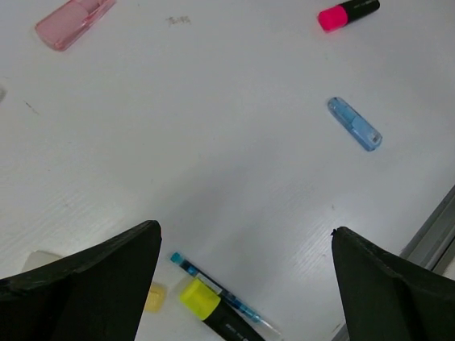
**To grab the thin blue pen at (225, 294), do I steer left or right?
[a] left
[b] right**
a

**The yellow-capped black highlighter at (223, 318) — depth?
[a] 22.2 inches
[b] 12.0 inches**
b

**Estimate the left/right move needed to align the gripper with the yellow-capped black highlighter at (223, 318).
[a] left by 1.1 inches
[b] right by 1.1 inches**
a

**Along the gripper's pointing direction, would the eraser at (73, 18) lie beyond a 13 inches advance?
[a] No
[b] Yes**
a

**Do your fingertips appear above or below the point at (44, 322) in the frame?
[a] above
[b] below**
a

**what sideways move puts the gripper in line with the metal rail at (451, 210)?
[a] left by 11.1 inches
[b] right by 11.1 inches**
b

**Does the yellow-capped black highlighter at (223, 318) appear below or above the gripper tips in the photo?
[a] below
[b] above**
a

